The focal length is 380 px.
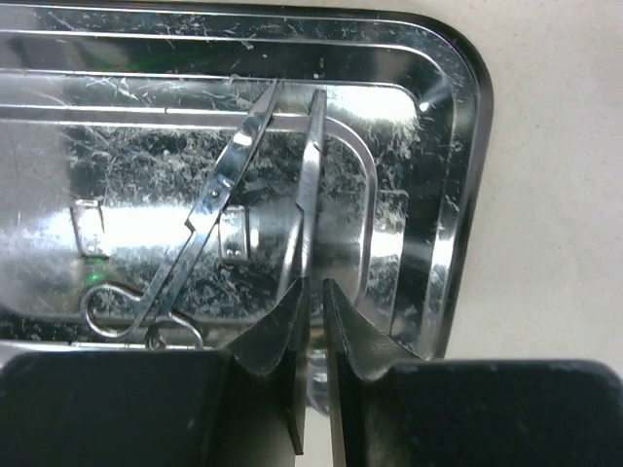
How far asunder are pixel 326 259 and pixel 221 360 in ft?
0.42

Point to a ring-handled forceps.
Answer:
(208, 230)

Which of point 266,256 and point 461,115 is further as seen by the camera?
point 266,256

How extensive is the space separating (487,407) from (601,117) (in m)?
0.16

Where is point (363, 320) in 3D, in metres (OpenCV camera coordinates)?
(0.011, 0.021, 0.098)

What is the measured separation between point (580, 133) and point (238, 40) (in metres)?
0.13

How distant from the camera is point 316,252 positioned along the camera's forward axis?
16.0 centimetres

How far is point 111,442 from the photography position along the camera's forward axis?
1.16 inches

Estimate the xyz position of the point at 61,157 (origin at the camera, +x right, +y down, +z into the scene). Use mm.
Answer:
(-100, -32, 148)

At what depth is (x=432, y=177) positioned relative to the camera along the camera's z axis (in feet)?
0.48

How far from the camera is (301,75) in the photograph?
0.14 metres

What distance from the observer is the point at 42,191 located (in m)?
0.15

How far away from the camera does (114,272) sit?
0.541 feet

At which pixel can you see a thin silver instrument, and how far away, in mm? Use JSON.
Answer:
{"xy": [312, 174], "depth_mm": 149}

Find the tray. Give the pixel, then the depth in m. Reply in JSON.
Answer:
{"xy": [458, 196], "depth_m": 0.145}

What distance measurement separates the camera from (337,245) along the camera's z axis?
159mm

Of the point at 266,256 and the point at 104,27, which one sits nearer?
the point at 104,27

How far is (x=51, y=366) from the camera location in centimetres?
3.3

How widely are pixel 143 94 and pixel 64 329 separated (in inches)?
4.46
